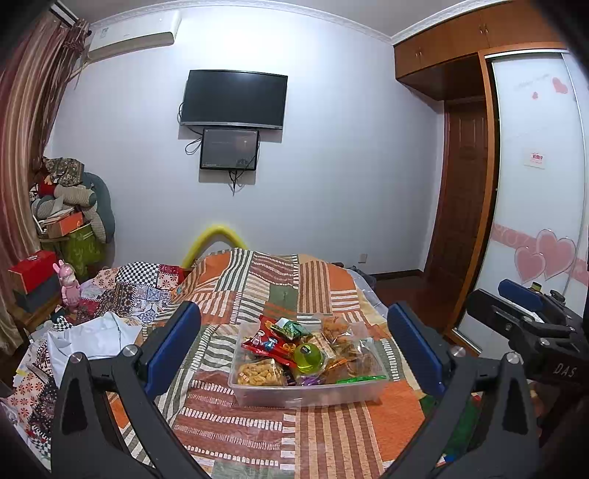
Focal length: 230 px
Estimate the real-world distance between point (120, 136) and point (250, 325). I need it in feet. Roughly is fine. 6 feet
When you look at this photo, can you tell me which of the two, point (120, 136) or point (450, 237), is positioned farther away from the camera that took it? point (450, 237)
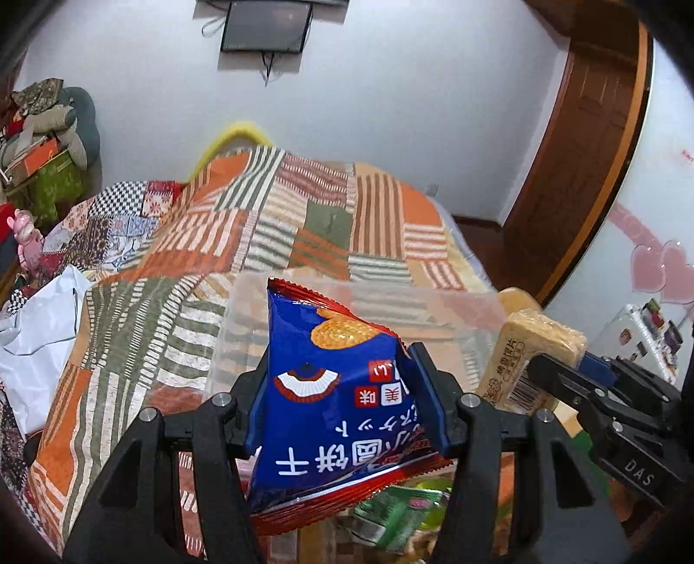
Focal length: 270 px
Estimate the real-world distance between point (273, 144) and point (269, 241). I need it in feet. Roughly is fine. 4 feet
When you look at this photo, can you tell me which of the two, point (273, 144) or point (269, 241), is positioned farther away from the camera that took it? point (273, 144)
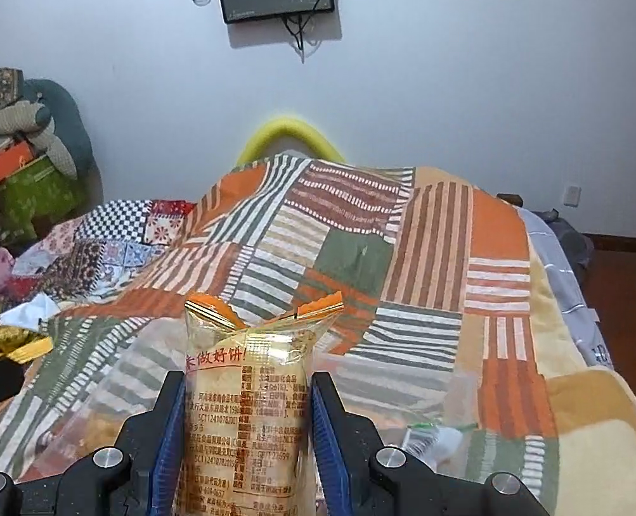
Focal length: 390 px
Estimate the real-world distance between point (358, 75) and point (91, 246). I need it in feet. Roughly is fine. 4 feet
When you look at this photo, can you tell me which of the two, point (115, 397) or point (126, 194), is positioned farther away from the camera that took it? point (126, 194)
